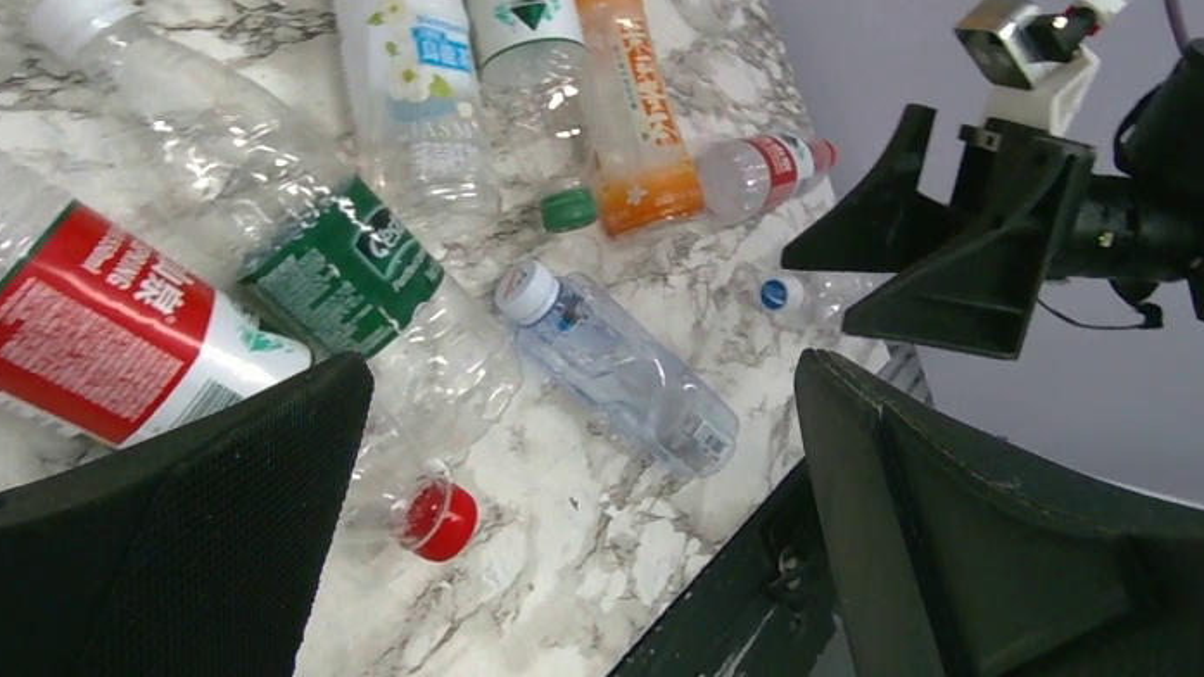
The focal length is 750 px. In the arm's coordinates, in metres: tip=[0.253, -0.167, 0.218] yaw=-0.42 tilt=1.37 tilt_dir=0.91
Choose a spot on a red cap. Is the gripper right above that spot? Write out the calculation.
Red cap: pixel (439, 531)
Spot straight below the gripper: (174, 464)
Gap right in the picture ≈ 0.090 m
Gap up in the picture ≈ -0.022 m
Picture right, in the arm's axes = (cos(yaw), sin(yaw)) = (cos(-0.42), sin(-0.42)) = (0.913, -0.408)
Picture up, in the arm's axes = (-sin(yaw), cos(yaw)) = (0.408, 0.913)
Move = gap right × picture right + gap up × picture up = 0.090 × (0.913, -0.408) + (-0.022) × (0.408, 0.913) = (0.073, -0.057) m
Target = tip + move = (0.253, -0.167) + (0.073, -0.057) = (0.326, -0.224) m
Distance to move = √(0.073² + (-0.057)²) = 0.093 m
Lined up (within 0.02 m)? 0.093 ≥ 0.02, so no
